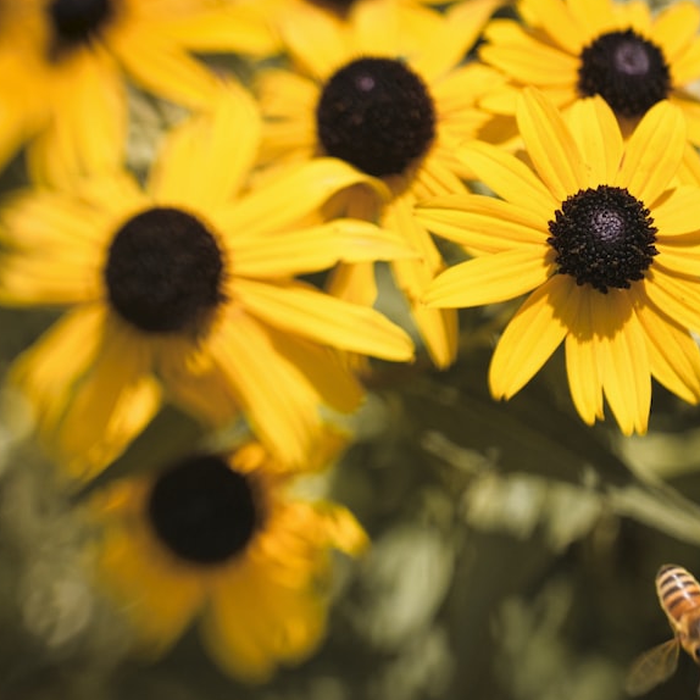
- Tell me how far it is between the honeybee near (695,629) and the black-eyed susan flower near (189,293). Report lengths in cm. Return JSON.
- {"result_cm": 8.5}
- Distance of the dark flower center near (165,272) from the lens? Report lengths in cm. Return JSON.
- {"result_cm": 21.6}
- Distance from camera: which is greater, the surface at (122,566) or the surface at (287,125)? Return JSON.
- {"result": "surface at (122,566)"}
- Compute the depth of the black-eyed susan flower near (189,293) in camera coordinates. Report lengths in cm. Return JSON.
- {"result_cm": 21.7}
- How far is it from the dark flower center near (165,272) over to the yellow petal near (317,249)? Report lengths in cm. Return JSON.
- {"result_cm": 2.3}
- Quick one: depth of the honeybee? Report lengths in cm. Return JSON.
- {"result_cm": 19.8}
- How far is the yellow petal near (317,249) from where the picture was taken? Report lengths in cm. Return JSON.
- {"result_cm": 21.2}
